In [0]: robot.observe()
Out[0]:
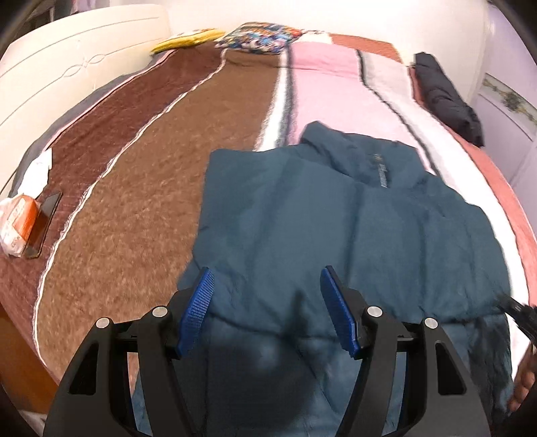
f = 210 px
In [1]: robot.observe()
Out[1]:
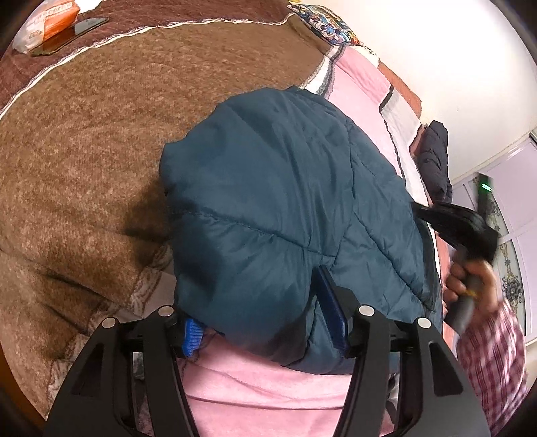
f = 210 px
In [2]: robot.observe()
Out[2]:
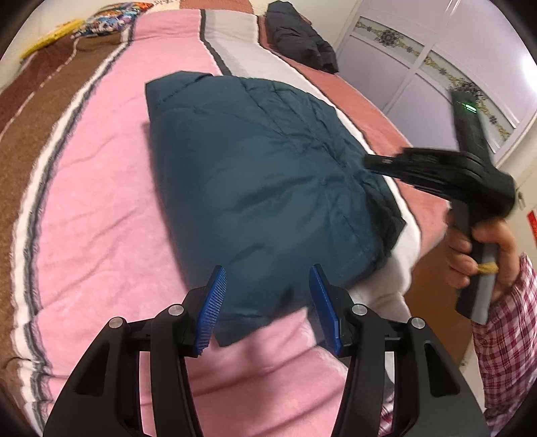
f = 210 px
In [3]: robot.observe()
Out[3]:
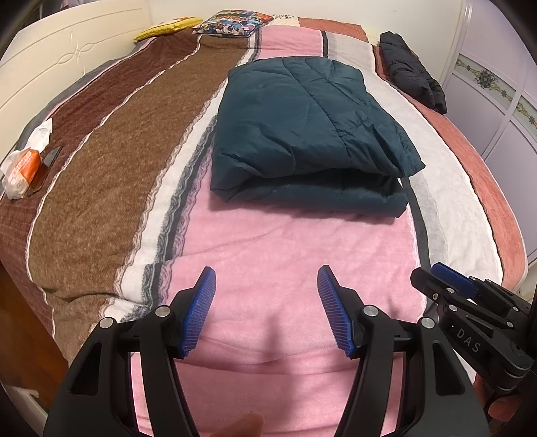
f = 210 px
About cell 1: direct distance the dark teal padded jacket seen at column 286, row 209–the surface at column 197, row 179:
4.8 cm.
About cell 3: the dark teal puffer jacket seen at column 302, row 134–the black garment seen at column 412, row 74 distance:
109.8 cm.
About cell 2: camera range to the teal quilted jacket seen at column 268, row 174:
17.2 cm.
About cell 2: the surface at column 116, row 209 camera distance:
20.6 cm.
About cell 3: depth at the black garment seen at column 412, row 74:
67.5 cm.
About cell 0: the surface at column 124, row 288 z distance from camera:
18.3 cm.
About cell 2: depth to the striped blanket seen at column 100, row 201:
20.2 cm.
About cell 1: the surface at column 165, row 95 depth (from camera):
16.5 cm.
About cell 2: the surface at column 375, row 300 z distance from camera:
26.3 cm.
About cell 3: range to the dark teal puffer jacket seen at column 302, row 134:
20.2 cm.
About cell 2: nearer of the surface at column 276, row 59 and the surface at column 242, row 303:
The surface at column 242, row 303.
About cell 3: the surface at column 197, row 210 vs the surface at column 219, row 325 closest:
The surface at column 219, row 325.
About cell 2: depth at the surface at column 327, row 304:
7.8 cm.
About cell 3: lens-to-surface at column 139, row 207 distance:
23.9 cm.
